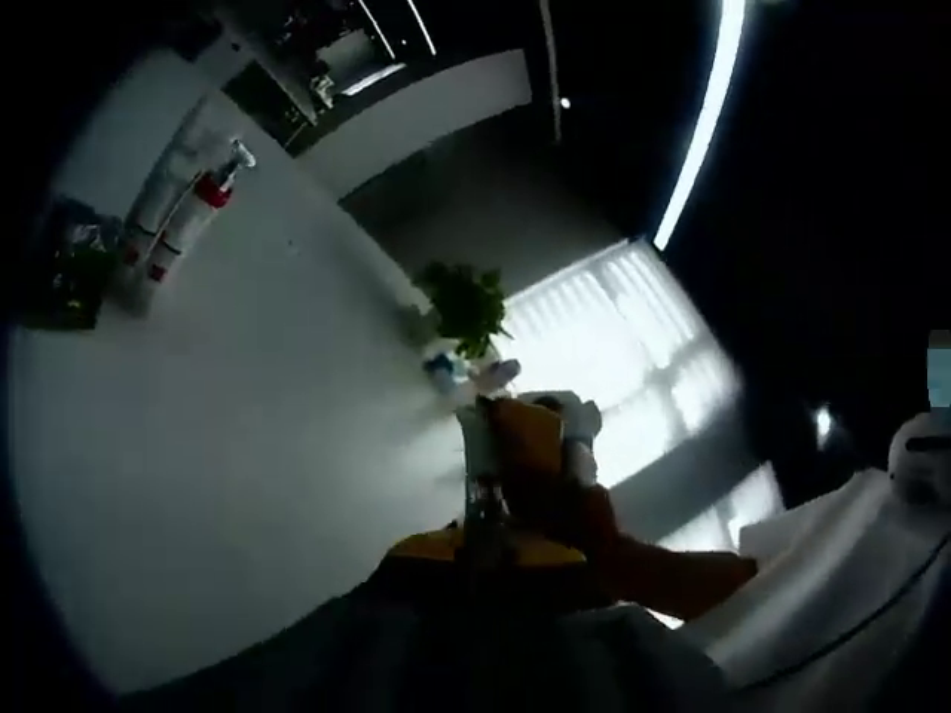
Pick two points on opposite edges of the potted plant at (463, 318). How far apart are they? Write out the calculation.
Actual size ≈ 35.6 cm
Endpoints: (457, 264), (469, 359)
Size in the image = √((469 - 457)² + (359 - 264)²) = 96 px
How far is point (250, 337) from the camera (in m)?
0.304
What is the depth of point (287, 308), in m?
0.413
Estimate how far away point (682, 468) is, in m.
2.140
